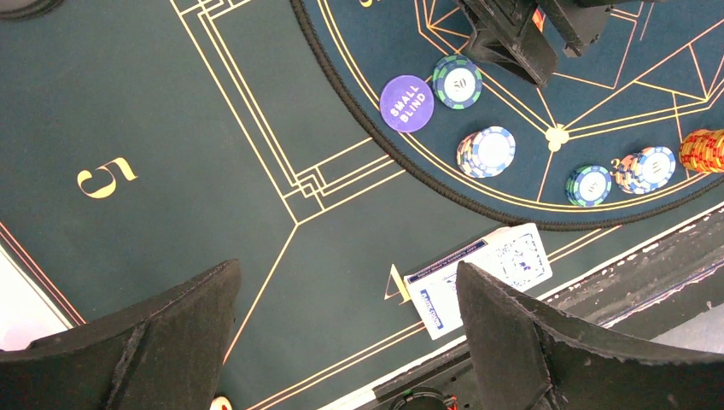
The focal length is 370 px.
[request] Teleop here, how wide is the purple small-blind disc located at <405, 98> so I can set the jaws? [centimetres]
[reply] 4.7
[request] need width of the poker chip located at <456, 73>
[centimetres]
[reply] 4.3
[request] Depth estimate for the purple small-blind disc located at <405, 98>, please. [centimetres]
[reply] 31.0
